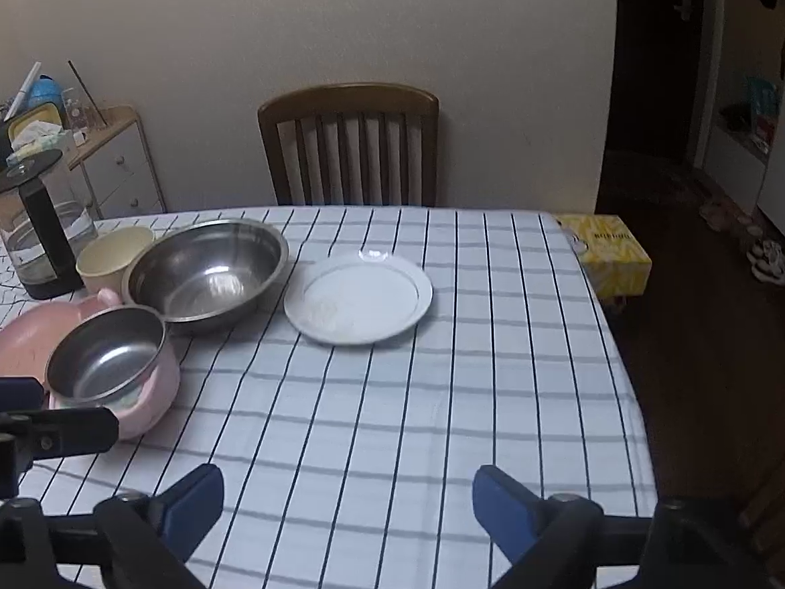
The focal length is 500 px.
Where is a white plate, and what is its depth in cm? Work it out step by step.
Pixel: (358, 299)
Opposite edges: (284, 305), (433, 291)
Apparent size = √((433 - 284)² + (305 - 291)²) = 150 px
Physical size ≈ 15.7 cm
Depth = focal length · physical size / apparent size = 500 · 15.7 / 150 = 52.3 cm
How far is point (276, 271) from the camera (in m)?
0.499
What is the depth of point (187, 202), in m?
1.424
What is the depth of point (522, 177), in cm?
123.1
